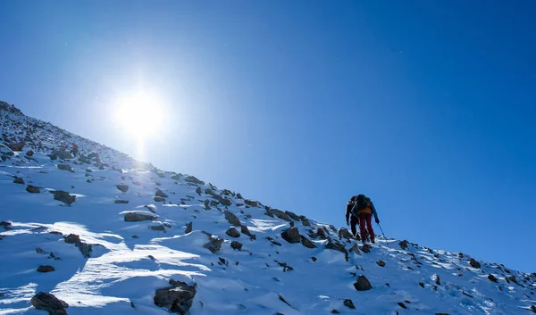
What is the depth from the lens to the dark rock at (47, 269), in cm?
482.4
